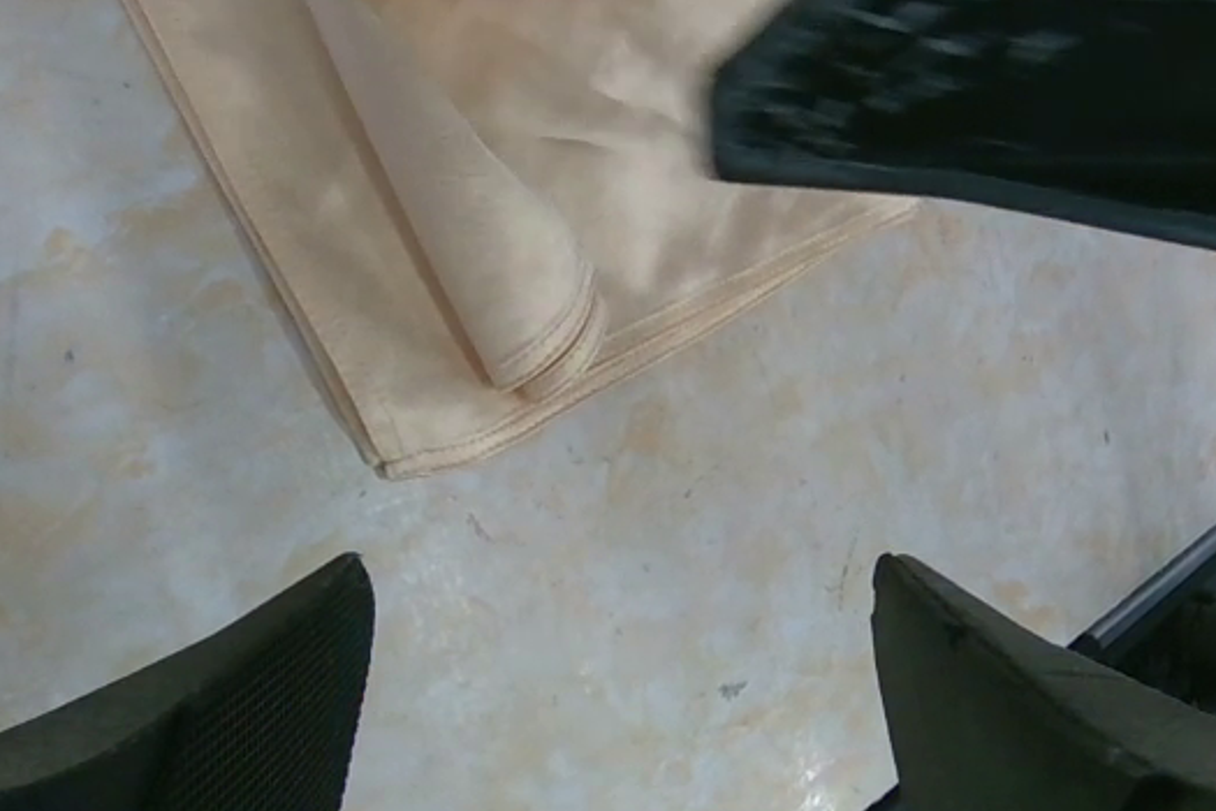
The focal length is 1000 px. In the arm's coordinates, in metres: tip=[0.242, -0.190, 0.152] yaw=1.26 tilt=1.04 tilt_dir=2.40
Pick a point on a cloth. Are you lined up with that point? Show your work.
Cloth: pixel (438, 93)
Spot straight below the gripper: (315, 538)
Offset right in the image ~ 0.029 m
Offset up in the image ~ 0.120 m
Image right, in the arm's axes = (cos(yaw), sin(yaw)) = (cos(1.26), sin(1.26)) = (0.306, 0.952)
Image up, in the arm's axes = (-sin(yaw), cos(yaw)) = (-0.952, 0.306)
Move = offset right * image right + offset up * image up = 0.029 * (0.306, 0.952) + 0.120 * (-0.952, 0.306) = (-0.105, 0.064) m
New position = tip + move = (0.242, -0.190) + (-0.105, 0.064) = (0.137, -0.126) m
Distance to move = sqrt((-0.105)**2 + 0.064**2) = 0.123 m
Lined up (within 0.02 m)? 0.123 >= 0.02, so no
